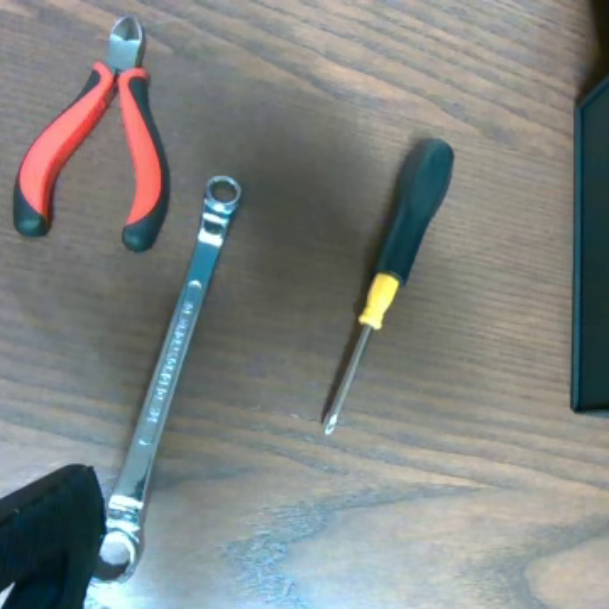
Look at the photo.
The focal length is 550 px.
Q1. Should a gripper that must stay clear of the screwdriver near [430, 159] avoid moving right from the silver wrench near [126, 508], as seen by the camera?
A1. yes

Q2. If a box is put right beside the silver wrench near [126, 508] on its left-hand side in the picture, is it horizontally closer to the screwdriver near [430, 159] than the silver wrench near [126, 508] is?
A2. no

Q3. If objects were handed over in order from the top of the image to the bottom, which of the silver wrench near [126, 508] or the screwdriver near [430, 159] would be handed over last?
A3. the silver wrench

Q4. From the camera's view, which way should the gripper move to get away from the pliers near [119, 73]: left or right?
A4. right

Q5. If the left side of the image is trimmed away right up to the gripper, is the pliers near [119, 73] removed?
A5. yes

